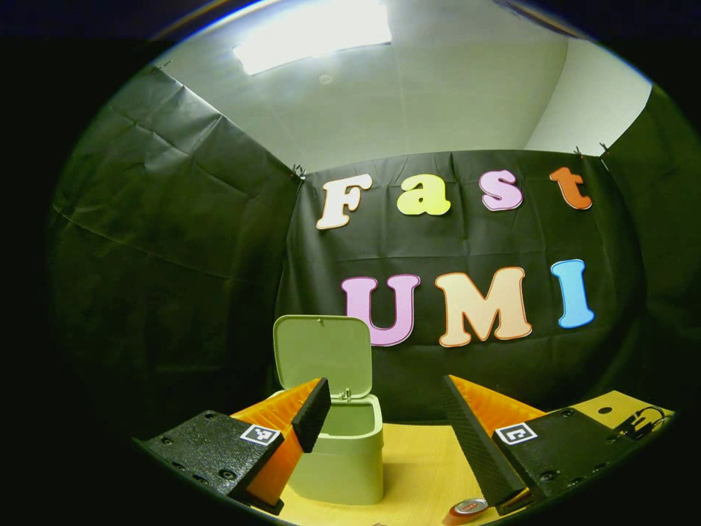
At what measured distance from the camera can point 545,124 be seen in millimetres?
989

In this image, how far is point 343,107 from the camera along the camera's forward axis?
1612mm

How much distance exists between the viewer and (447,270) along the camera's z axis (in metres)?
0.77

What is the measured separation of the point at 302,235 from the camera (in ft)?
3.52

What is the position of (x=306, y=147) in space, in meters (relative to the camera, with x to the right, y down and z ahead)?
(-0.531, -1.407, 2.204)

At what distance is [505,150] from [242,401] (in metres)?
1.69

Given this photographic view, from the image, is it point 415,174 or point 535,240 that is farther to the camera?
point 415,174

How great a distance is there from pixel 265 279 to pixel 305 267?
0.19 m

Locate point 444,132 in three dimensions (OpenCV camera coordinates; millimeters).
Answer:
(813, -1399, 1702)

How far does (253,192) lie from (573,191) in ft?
4.52

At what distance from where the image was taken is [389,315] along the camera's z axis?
0.81 m

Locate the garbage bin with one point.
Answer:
(342,454)

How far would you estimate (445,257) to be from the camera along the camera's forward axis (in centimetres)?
78.5

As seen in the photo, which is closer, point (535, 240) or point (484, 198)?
point (535, 240)

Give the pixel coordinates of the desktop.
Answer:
[418,461]

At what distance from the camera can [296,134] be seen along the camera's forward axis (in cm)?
199.8

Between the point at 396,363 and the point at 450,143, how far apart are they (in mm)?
2194

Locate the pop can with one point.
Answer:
[467, 508]

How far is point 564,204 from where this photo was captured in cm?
60.3

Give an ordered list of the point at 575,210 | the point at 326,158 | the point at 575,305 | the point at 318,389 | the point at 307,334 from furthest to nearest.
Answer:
the point at 326,158
the point at 575,210
the point at 575,305
the point at 307,334
the point at 318,389
